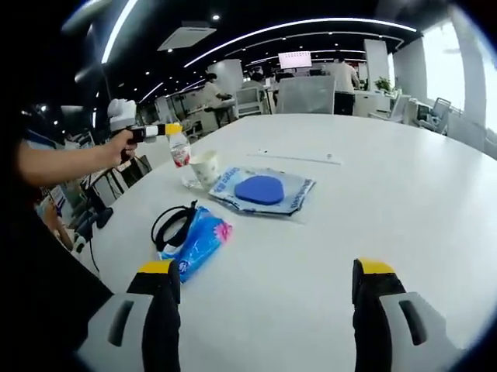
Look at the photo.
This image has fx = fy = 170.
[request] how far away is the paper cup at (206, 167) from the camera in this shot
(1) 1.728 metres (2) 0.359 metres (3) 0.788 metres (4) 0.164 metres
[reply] (2) 0.359 metres
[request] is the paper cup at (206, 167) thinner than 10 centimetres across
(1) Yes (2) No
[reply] (1) Yes
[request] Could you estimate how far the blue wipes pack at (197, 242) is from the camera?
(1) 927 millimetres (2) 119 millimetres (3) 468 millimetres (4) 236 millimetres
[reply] (4) 236 millimetres
